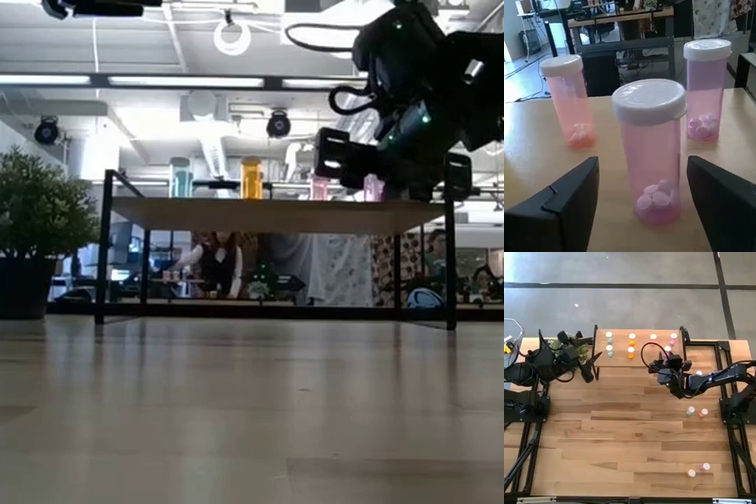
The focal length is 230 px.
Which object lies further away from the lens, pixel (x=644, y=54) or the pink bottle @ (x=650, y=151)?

Looks like pixel (x=644, y=54).

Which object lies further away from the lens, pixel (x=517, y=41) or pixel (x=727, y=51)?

Looks like pixel (x=517, y=41).

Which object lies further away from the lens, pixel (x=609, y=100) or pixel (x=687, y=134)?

Looks like pixel (x=609, y=100).

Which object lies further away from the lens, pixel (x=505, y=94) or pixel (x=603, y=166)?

Looks like pixel (x=505, y=94).

